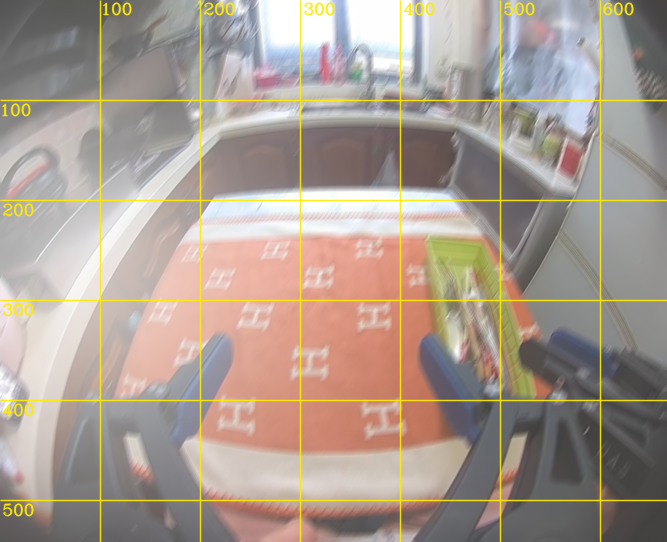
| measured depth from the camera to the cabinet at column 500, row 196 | 78 cm |
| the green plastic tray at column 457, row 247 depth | 42 cm |
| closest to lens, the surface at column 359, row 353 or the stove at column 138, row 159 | The surface at column 359, row 353 |
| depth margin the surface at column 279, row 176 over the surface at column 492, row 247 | 64 cm |
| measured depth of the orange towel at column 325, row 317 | 37 cm |
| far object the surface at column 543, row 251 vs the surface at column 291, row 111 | The surface at column 291, row 111 |
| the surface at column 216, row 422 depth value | 25 cm |
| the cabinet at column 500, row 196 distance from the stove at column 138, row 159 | 133 cm |
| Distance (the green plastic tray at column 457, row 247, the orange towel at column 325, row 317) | 27 cm |
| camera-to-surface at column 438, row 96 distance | 115 cm |
